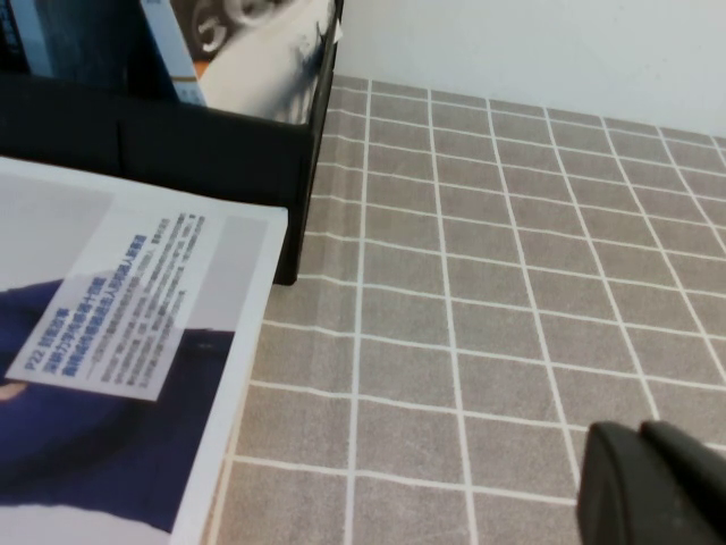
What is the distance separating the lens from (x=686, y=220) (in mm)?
491

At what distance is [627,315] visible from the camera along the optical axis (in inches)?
15.75

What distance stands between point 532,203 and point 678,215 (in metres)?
0.112

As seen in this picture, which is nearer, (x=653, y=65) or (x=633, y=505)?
(x=633, y=505)

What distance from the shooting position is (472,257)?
1.361 ft

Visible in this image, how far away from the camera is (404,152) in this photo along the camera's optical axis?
0.494 metres

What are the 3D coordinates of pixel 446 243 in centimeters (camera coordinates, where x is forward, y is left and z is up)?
(42.0, -5.2, 2.7)

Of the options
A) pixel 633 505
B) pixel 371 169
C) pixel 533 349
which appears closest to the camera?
pixel 633 505

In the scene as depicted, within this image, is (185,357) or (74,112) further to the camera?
(74,112)

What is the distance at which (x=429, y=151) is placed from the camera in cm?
50.1

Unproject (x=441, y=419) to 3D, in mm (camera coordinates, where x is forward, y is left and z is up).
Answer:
(318, -37, -61)

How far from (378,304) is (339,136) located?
0.573 ft

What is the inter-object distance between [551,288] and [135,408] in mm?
257

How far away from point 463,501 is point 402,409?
0.050m

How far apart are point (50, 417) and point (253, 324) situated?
8.1cm

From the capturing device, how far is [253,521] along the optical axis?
26.4 cm

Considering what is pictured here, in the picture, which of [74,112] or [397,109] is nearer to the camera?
[74,112]

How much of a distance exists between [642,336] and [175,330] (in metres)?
0.260

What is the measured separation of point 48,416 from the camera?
8.97 inches

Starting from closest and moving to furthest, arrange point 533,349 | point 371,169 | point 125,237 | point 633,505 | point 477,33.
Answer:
1. point 633,505
2. point 125,237
3. point 533,349
4. point 371,169
5. point 477,33

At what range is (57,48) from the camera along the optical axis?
0.335 meters

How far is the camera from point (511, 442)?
316 mm

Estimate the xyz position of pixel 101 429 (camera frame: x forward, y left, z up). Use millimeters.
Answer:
(228, 85, -47)
